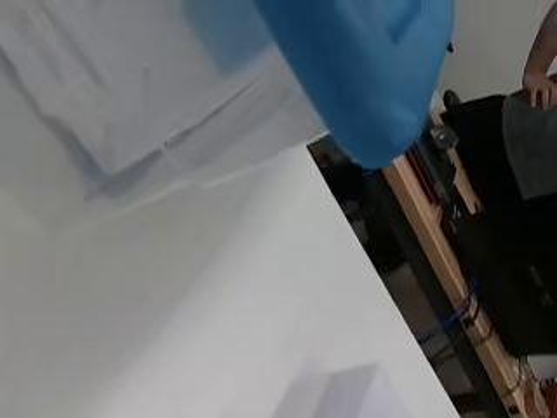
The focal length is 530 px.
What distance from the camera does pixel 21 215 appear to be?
29.0cm

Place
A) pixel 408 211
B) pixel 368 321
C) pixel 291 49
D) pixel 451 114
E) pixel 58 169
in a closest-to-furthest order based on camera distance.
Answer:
1. pixel 291 49
2. pixel 58 169
3. pixel 368 321
4. pixel 408 211
5. pixel 451 114

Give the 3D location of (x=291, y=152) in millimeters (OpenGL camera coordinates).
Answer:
(11, 60, -557)

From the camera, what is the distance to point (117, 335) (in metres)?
0.31

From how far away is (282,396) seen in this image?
406mm

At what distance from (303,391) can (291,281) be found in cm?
9.3

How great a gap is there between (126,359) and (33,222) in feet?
0.31

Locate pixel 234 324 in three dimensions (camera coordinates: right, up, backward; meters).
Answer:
(-0.035, -0.086, -0.392)

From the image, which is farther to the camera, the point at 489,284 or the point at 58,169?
the point at 489,284

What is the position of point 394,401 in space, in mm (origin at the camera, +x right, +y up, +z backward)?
(93, -159, -439)

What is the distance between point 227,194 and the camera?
442mm

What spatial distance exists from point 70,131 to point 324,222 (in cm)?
29.4

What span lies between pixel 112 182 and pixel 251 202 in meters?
0.14

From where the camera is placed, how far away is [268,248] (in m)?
0.46

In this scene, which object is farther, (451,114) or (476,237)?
(451,114)

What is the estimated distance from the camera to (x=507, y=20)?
2021 mm

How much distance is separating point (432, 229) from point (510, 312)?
0.27 m

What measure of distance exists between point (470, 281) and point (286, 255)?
0.82 metres

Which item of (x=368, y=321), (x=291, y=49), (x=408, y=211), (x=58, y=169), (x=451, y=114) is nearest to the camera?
(x=291, y=49)

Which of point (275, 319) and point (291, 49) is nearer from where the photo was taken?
point (291, 49)

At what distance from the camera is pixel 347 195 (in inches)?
75.82

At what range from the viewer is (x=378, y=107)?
0.14 metres

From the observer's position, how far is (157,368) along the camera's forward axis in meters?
0.32
